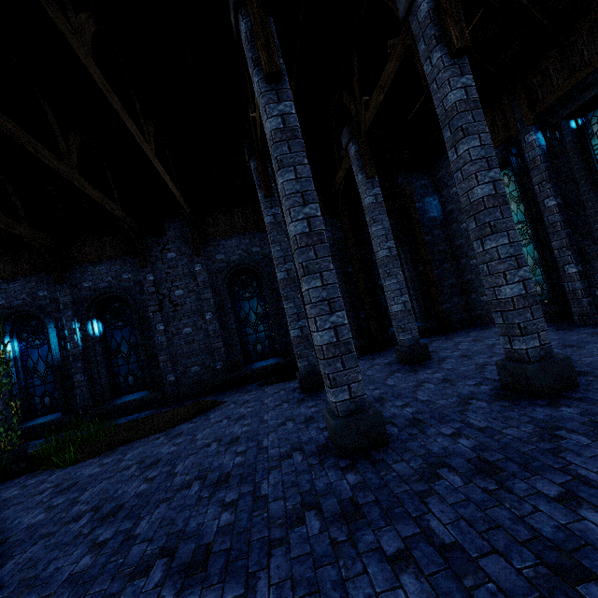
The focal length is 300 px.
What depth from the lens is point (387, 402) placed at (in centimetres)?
585

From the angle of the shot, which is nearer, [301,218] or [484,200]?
[301,218]

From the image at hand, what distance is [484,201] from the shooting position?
15.5 feet

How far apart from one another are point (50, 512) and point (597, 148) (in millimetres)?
13539

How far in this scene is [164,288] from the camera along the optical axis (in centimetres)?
1153

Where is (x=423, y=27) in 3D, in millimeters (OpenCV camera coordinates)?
(2120, -4614, 5082)

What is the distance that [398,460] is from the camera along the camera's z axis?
3686mm

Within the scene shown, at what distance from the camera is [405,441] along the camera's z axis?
4.11 m

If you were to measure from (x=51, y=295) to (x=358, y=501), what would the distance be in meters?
12.8

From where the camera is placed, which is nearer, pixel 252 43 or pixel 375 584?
pixel 375 584

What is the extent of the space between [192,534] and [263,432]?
2688mm

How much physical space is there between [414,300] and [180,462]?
10.4 metres

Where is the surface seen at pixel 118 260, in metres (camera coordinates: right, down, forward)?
(-6.93, -1.49, 11.45)

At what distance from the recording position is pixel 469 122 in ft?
15.8

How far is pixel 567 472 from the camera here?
2787 millimetres

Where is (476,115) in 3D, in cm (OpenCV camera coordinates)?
(288, -297, 483)

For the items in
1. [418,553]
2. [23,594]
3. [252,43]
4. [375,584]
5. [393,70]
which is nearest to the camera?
[375,584]

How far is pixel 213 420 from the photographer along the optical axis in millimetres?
7613

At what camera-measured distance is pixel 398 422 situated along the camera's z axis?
477 centimetres

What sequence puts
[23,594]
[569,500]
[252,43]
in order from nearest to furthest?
[569,500] < [23,594] < [252,43]

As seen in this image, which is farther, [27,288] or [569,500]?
[27,288]

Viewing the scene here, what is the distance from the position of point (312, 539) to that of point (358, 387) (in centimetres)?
190

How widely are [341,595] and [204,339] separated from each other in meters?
10.2
